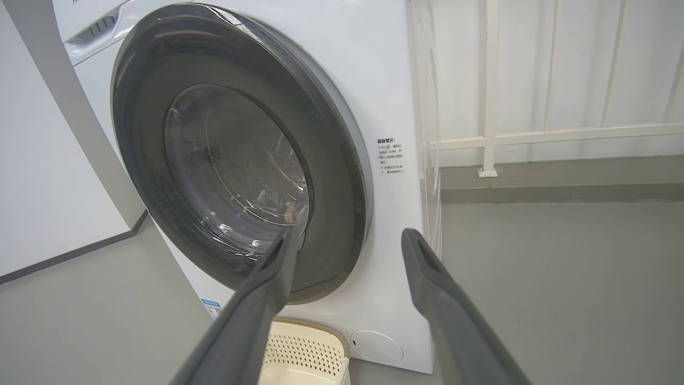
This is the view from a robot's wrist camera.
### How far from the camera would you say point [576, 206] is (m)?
0.913 m, roughly.

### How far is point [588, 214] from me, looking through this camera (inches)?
It's about 34.0 in away.

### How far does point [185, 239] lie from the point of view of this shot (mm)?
509 mm, roughly.

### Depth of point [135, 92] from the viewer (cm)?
About 38.1 cm.

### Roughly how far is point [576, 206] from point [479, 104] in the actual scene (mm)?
508 mm or so.

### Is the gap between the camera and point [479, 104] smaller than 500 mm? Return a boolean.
False

